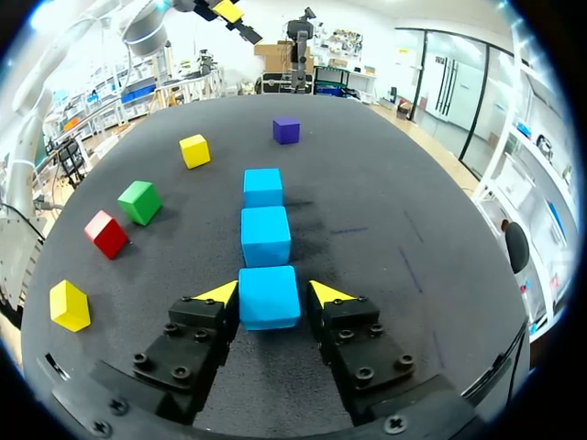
Please tell me the depth of pixel [178, 124] as seen from the camera. [cm] Digits only. Answer: 34.8
Please tell me the depth of pixel [148, 90] as seen from the camera. [cm] Digits only. Answer: 271.6
Please tell me the depth of pixel [309, 48] as seen from the camera. [cm] Digits only. Answer: 267.4
Please tell me the depth of pixel [119, 214] as seen from the camera. [cm] Digits only. Answer: 16.5
Please tell me the depth of pixel [252, 246] as seen from the camera. [cm] Digits only. Answer: 11.5
Please tell me the depth of pixel [258, 362] as seen from the camera. [cm] Digits only. Answer: 8.8
